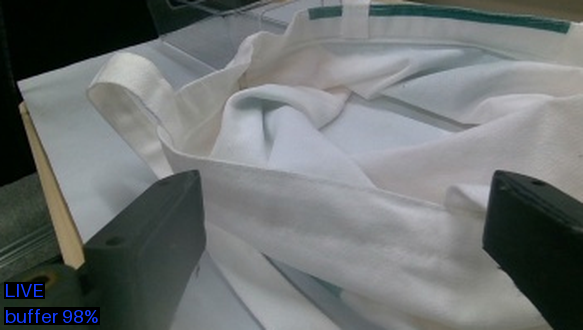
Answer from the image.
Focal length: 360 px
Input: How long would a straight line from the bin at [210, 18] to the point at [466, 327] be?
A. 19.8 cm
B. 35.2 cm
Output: B
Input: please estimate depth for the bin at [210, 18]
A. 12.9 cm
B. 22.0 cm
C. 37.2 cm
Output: C
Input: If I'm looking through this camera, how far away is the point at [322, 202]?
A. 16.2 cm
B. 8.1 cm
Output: A
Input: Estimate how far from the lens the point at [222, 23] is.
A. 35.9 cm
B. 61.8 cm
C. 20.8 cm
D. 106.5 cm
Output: A
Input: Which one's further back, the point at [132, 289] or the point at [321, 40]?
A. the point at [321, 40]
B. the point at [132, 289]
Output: A
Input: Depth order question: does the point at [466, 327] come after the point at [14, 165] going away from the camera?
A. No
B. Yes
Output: A
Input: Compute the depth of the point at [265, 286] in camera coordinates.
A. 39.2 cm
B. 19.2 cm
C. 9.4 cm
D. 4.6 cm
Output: B
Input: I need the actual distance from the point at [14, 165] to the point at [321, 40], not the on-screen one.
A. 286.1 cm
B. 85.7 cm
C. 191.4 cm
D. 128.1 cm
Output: D
